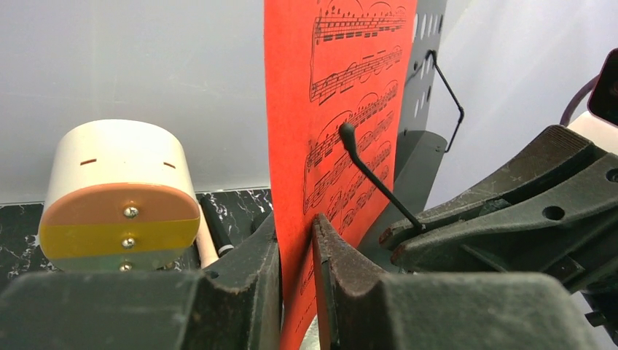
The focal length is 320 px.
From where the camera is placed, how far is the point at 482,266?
170 mm

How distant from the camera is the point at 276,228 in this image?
4.21 inches

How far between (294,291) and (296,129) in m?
0.064

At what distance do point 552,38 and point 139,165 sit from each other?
871mm

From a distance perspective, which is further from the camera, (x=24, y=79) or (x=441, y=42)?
(x=441, y=42)

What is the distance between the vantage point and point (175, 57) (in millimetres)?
602

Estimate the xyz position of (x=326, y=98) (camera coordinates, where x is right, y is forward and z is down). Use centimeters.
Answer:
(0.9, 12.9, -3.3)

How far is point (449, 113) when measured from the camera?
2.885 ft

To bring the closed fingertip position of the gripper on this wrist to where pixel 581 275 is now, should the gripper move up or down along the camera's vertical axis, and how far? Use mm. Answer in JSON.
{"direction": "down", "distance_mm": 34}

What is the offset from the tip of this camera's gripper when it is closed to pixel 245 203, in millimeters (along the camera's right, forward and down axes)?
(-159, 729, 52)

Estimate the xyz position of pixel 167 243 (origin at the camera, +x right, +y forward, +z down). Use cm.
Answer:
(-24.4, 56.5, 11.8)

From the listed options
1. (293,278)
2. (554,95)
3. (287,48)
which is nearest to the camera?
(287,48)

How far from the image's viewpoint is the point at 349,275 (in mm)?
74

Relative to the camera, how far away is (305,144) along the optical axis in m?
0.119

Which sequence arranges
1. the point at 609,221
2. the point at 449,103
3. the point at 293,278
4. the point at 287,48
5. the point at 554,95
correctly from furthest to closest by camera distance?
1. the point at 449,103
2. the point at 554,95
3. the point at 609,221
4. the point at 293,278
5. the point at 287,48

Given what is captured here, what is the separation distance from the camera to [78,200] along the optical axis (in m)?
0.432

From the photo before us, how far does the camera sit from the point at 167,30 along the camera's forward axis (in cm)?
56.5

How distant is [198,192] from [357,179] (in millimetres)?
722

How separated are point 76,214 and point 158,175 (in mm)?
122

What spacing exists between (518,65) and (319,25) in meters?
0.831

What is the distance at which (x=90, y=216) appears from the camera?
0.456 m

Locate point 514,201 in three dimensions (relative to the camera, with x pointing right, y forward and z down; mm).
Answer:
(114, 169, 13)

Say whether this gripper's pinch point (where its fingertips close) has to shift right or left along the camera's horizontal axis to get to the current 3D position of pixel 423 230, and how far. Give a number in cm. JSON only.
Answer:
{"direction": "right", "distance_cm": 6.4}

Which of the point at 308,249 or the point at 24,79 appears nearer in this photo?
the point at 308,249

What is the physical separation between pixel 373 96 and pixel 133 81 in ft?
1.853

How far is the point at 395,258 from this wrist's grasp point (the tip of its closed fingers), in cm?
5.5
